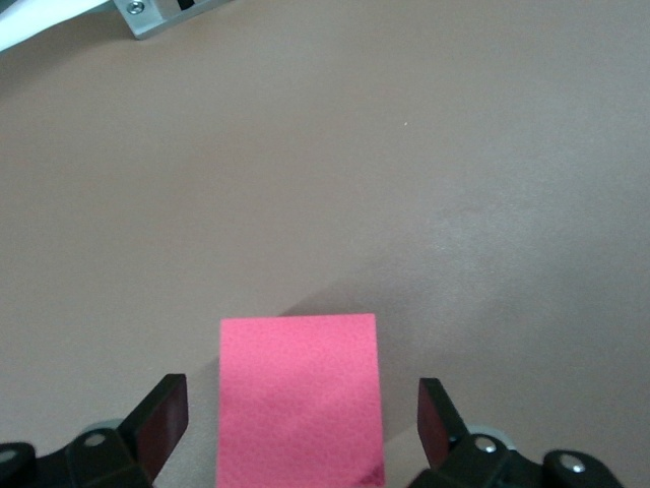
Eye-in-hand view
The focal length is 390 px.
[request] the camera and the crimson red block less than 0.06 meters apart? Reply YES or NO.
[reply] NO.
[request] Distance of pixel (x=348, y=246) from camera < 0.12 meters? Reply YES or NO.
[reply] NO.
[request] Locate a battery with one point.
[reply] Not in frame.
